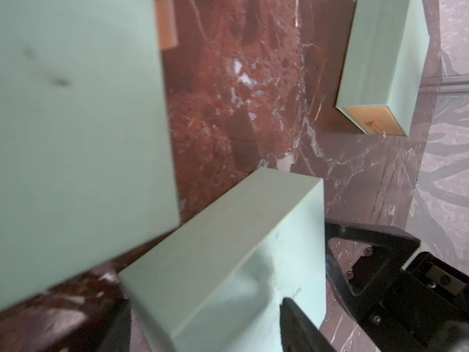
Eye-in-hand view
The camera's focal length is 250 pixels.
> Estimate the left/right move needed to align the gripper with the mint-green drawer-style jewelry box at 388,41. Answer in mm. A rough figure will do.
Right: 134 mm.
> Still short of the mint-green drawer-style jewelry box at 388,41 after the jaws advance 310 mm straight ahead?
No.
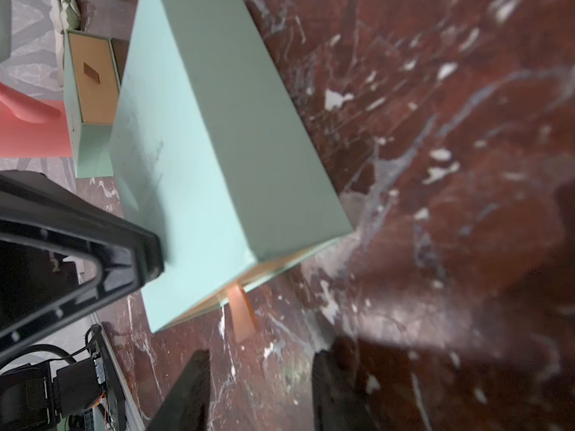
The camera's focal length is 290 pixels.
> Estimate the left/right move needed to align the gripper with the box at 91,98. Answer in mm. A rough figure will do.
Left: 140 mm.
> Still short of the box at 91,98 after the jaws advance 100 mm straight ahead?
Yes.
